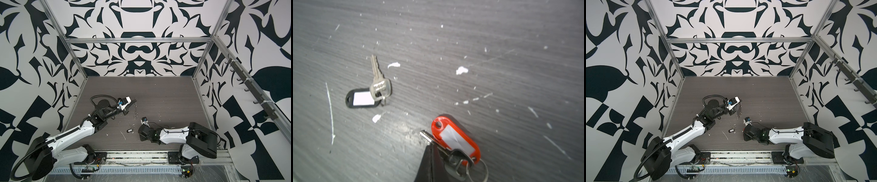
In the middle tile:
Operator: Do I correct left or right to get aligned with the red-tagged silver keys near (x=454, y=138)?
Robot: right
